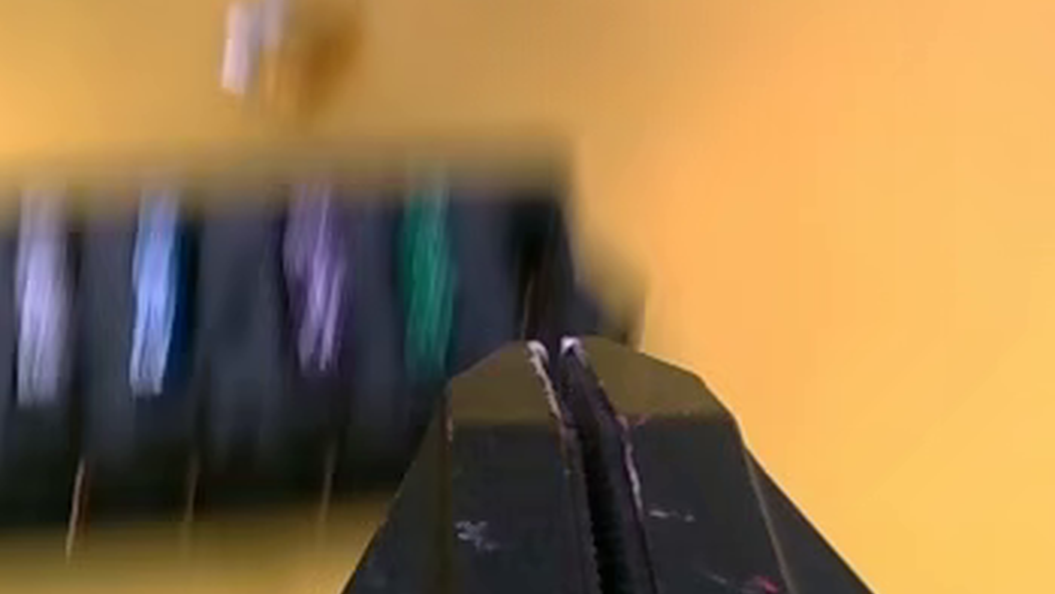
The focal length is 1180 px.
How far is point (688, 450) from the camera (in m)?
0.074
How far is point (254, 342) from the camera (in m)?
0.147
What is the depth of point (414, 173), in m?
0.183
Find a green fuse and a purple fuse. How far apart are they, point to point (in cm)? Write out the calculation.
Green fuse: at (429, 281), depth ≈ 15.1 cm
Purple fuse: at (314, 242), depth ≈ 15.2 cm
Gap in the image plane ≈ 1.6 cm
Depth gap = 15.2 - 15.1 = 0.1 cm
Distance = √(gap in the image plane² + depth gap²) = √(1.6² + 0.1²) = 1.6 cm
